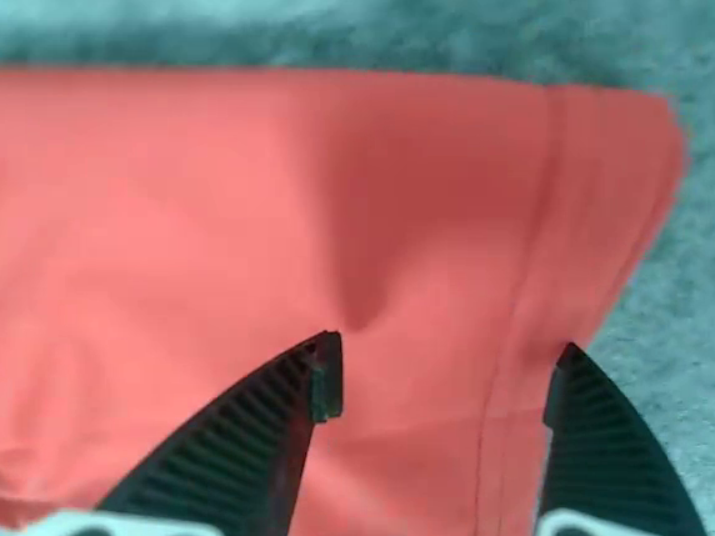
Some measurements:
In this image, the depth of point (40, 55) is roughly four inches.
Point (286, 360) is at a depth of five inches.
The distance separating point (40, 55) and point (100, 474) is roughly five inches.
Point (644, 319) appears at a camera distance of five inches.
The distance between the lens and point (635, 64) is four inches.
